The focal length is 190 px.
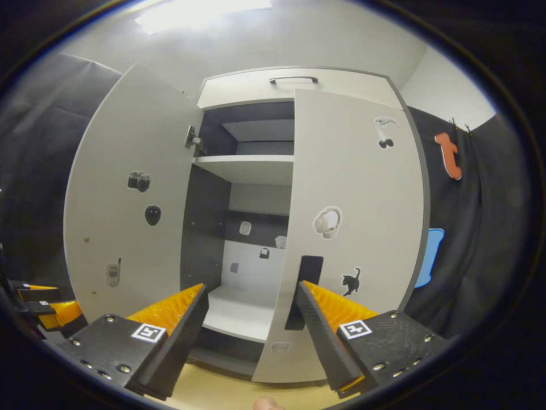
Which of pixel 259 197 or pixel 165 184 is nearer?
pixel 165 184

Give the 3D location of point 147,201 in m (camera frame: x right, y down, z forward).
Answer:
(-0.211, -0.007, 0.257)

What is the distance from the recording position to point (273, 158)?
0.34 m

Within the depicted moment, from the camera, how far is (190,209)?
400 millimetres

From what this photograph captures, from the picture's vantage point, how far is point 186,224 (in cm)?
38.5

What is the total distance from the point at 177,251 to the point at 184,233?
5.1cm

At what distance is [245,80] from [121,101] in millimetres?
325

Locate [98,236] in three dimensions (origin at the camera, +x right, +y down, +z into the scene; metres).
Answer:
(-0.232, 0.047, 0.158)

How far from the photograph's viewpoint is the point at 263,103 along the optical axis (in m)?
0.36

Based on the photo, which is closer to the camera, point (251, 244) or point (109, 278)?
point (109, 278)

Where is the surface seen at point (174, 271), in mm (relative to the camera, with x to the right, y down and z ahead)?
(-212, 165, 332)

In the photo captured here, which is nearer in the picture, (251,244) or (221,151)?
(221,151)

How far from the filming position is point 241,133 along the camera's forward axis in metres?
0.56

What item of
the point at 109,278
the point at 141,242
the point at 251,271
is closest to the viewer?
the point at 109,278

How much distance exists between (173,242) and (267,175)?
0.30 meters

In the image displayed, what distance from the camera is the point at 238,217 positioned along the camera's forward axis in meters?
0.66

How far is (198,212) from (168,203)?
129 mm

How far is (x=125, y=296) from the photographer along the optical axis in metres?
0.19

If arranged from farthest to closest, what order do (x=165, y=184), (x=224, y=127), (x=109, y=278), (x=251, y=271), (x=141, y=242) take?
(x=251, y=271) > (x=224, y=127) > (x=165, y=184) > (x=141, y=242) > (x=109, y=278)

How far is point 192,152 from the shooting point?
370mm

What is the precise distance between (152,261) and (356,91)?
0.58 m

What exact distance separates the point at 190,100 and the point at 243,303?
25.46 inches

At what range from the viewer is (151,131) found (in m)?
0.24
